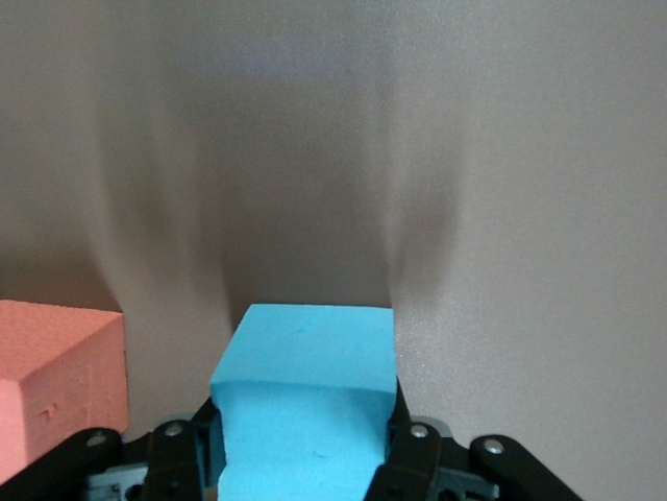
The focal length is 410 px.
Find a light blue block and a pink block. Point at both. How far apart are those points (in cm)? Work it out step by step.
Light blue block: pixel (304, 378), depth ≈ 12.4 cm
Pink block: pixel (64, 380), depth ≈ 14.9 cm
Offset in the image plane ≈ 9.2 cm
Depth offset = 14.9 − 12.4 = 2.5 cm
Total distance = √(offset in the image plane² + depth offset²) = √(9.2² + 2.5²) = 9.5 cm
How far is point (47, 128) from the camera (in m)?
0.165
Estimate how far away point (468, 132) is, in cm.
15.4
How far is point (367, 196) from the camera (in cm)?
16.3
